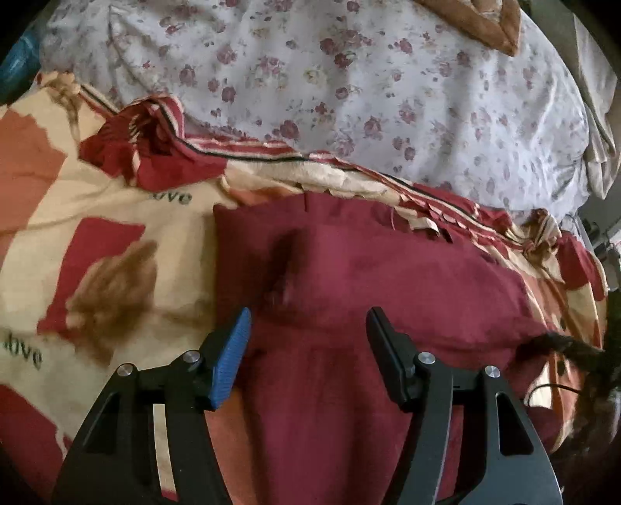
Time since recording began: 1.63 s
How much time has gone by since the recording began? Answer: 1.63 seconds have gone by since the recording began.
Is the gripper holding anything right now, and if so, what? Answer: The gripper doesn't appear to be holding anything; its jaws are open.
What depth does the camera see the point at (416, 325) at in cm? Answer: 17.4
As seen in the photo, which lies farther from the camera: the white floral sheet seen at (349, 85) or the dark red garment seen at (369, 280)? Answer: white floral sheet
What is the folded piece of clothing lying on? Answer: On a patterned blanket
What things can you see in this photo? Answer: There is a maroon piece of clothing, a patterned blanket, a white floral fabric bundle or pillow, and two black gripper jaws, one with a blue tip.
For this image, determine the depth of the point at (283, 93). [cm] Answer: 25.0
